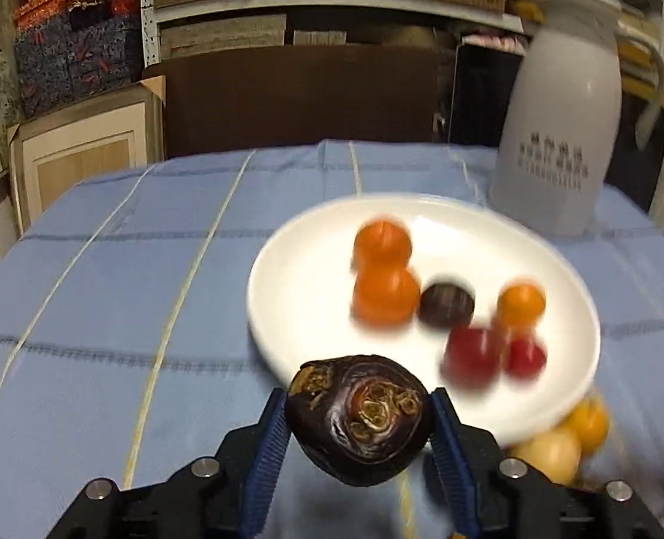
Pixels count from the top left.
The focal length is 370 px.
Can you tell how far the white plate at pixel <304, 254> is from the camera?
[A] 30.1 centimeters
[B] 44.5 centimeters
Answer:
[A] 30.1 centimeters
Of the two, pixel <247, 460> and the light blue tablecloth at pixel <81, 332>, which one is farther back?
[A] pixel <247, 460>
[B] the light blue tablecloth at pixel <81, 332>
Answer:
[B] the light blue tablecloth at pixel <81, 332>
From this vantage point, how far off is the dark purple-brown fruit at pixel <358, 428>?
[A] 13.7 centimeters
[B] 9.5 centimeters
Answer:
[B] 9.5 centimeters
Depth reading at the white jug at pixel <562, 116>?
[A] 43.4 centimeters
[B] 30.7 centimeters
[C] 21.7 centimeters
[D] 15.3 centimeters
Answer:
[B] 30.7 centimeters
how far between the light blue tablecloth at pixel <81, 332> and the white jug at pixel <562, 116>
[A] 23.2 centimeters
[B] 10.9 centimeters
[C] 105.7 centimeters
[D] 49.5 centimeters
Answer:
[D] 49.5 centimeters
If I'm looking through this camera, how far away is pixel <596, 439>?
[A] 7.2 centimeters
[B] 1.5 centimeters
[C] 15.4 centimeters
[D] 3.3 centimeters
Answer:
[C] 15.4 centimeters
Depth reading at pixel <543, 135>?
[A] 32.9 centimeters
[B] 64.5 centimeters
[C] 16.8 centimeters
[D] 126.4 centimeters
Answer:
[A] 32.9 centimeters
How far is the white plate at pixel <304, 254> away from pixel <468, 59>?
[A] 425.8 centimeters
[B] 99.4 centimeters
[C] 881.2 centimeters
[D] 205.7 centimeters
Answer:
[B] 99.4 centimeters
